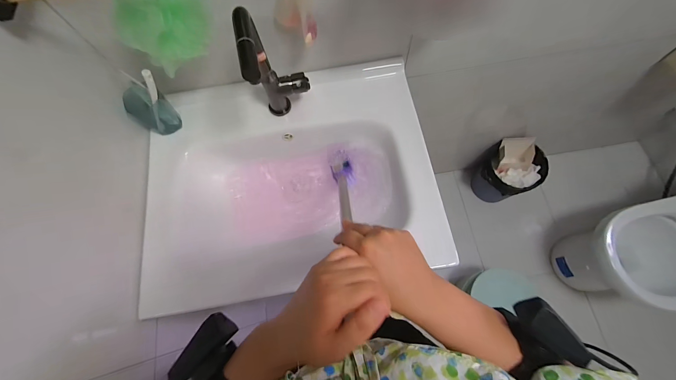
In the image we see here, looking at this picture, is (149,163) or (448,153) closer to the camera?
(149,163)

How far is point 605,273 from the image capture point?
1.050 meters

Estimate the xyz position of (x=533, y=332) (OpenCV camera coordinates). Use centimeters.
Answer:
(18.7, 13.6, 27.4)

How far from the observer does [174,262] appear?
61.9 centimetres

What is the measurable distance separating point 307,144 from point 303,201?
0.147 metres

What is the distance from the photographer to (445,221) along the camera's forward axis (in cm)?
55.8

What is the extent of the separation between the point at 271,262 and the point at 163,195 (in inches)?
10.86

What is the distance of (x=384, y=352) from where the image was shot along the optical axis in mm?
265

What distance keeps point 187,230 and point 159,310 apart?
0.169 metres

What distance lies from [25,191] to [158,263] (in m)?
0.243

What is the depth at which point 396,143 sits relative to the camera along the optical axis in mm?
620

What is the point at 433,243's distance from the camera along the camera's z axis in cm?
56.8

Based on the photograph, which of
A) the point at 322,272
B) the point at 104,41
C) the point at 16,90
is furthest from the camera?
the point at 104,41

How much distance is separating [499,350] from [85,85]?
2.377ft

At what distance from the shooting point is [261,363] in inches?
10.33

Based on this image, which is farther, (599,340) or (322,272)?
(599,340)

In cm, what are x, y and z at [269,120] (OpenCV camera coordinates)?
(-16.8, -17.2, 70.8)

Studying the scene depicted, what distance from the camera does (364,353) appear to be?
0.890 feet

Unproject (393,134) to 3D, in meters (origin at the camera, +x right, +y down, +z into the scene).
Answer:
(0.120, -0.122, 0.625)

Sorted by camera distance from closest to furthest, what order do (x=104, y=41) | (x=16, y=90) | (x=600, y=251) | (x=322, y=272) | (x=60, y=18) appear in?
(x=322, y=272) < (x=16, y=90) < (x=60, y=18) < (x=104, y=41) < (x=600, y=251)

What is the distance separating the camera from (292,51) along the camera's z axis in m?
0.628

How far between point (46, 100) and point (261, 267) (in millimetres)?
461

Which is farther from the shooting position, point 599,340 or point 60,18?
point 599,340
